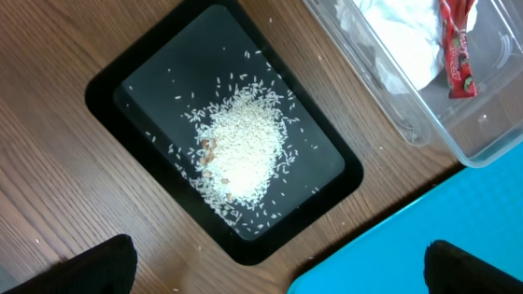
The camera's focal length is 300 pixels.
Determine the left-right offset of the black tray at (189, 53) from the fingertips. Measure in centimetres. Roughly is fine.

11 to the left

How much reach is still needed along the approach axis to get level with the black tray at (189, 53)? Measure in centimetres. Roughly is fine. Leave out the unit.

28

